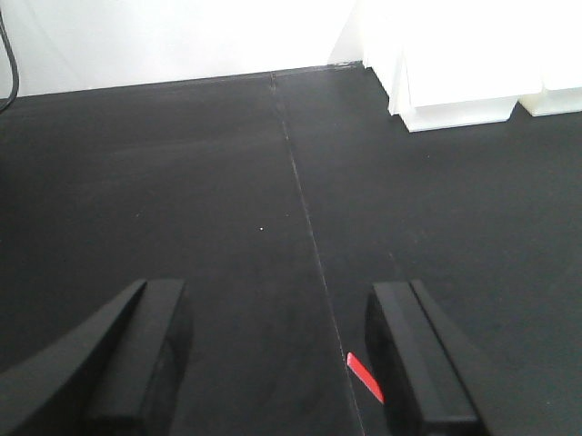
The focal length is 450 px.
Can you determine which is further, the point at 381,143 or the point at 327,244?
the point at 381,143

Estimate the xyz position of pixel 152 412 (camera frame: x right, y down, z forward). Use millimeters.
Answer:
(-22, 37, 78)

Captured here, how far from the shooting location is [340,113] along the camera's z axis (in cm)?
61.5

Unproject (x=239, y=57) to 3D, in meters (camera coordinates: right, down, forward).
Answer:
(-0.063, -0.217, 0.696)

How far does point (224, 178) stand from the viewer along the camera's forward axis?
0.53 metres

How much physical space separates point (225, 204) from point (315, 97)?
0.803 ft

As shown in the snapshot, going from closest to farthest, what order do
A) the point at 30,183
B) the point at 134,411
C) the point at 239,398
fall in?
the point at 134,411, the point at 239,398, the point at 30,183

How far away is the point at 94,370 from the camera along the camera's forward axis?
0.08 meters

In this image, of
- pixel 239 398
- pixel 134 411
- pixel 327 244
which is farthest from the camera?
pixel 327 244

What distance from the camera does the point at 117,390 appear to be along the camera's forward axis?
76mm

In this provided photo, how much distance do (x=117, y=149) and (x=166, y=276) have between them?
0.767 ft

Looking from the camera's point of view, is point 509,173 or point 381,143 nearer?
point 509,173

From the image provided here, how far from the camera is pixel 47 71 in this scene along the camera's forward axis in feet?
2.20

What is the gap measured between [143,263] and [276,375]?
174 millimetres

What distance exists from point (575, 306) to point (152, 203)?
41.8 centimetres

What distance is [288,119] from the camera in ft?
2.00

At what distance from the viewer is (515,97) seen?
21.59 inches

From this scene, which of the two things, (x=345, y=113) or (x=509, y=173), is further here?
(x=345, y=113)

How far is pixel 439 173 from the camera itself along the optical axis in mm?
512

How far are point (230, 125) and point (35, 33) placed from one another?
30.8 centimetres

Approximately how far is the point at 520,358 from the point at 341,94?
420mm

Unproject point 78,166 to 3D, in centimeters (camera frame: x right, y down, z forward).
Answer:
(-24.9, -3.8, 55.8)

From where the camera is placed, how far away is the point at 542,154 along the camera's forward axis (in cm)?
52.6
